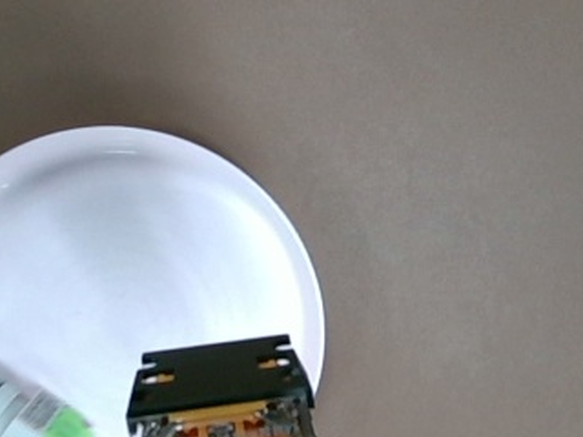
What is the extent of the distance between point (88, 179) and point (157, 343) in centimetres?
8.1

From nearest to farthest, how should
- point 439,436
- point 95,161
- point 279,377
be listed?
point 279,377
point 95,161
point 439,436

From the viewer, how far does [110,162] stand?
313mm

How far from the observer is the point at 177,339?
0.32 meters

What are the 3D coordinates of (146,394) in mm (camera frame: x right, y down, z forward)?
(-31, 38, 151)

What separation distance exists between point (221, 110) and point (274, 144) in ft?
0.09

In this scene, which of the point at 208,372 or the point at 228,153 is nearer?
the point at 208,372

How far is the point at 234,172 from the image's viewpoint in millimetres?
305

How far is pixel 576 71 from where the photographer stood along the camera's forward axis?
1.051ft

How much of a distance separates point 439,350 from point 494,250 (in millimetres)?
54

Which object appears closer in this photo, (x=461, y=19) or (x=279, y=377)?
(x=279, y=377)

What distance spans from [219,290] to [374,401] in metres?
0.09

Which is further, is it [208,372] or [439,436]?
[439,436]

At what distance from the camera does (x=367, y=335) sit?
331mm

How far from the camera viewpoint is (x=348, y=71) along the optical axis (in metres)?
0.32

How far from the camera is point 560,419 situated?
34.0 cm

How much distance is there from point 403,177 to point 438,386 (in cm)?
10.1

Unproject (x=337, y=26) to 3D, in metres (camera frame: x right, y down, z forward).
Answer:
(0.020, -0.085, 0.314)

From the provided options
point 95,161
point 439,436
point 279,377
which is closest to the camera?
point 279,377

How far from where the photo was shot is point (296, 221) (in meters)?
0.32

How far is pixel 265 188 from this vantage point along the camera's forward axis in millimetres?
321

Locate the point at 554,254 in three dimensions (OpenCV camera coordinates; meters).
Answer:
(0.122, 0.017, 0.330)

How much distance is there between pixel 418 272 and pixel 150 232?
0.12 metres
